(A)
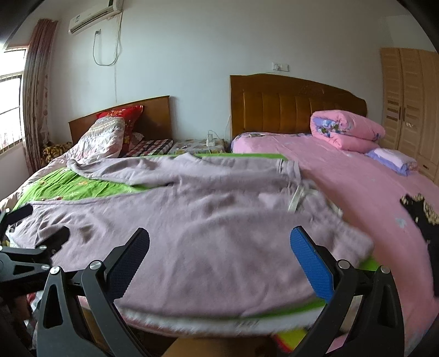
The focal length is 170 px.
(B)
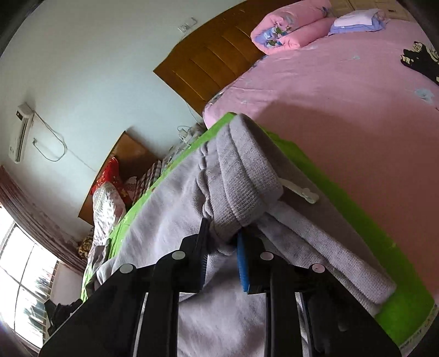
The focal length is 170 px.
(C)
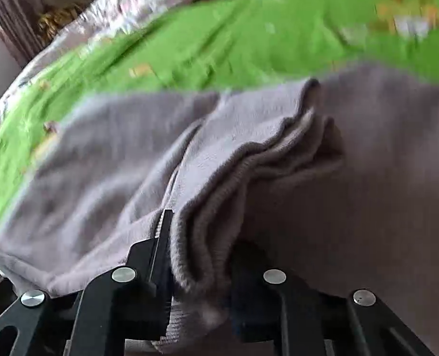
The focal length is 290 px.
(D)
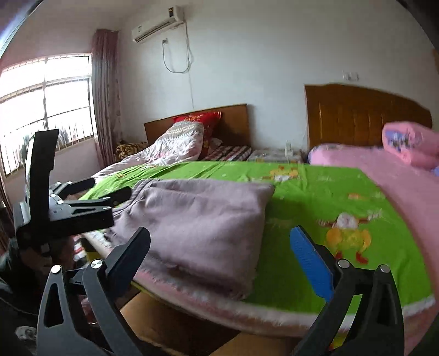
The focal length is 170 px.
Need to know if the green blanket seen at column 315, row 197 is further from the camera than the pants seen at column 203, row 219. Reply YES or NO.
YES
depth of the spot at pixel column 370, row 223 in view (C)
0.16 m
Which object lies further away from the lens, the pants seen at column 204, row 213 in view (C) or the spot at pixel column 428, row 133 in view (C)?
the spot at pixel column 428, row 133 in view (C)
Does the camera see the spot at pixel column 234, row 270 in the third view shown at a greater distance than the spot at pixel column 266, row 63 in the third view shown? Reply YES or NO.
NO
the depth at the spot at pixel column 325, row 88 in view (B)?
0.36 m
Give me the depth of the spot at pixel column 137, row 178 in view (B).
1.68 m
